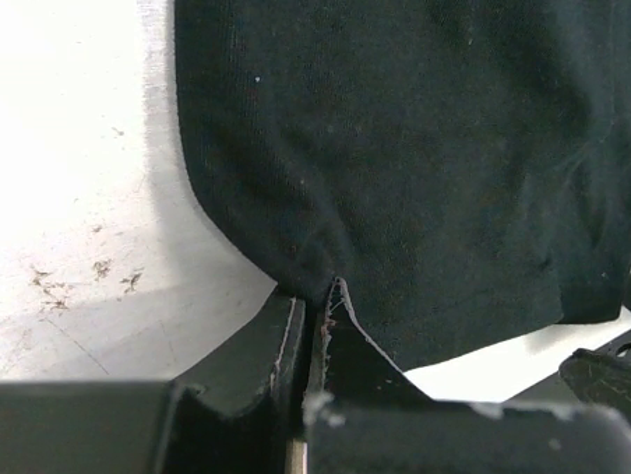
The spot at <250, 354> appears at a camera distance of 3.6 in.
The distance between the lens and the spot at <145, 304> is 5.2 in.
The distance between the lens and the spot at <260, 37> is 4.7 in.
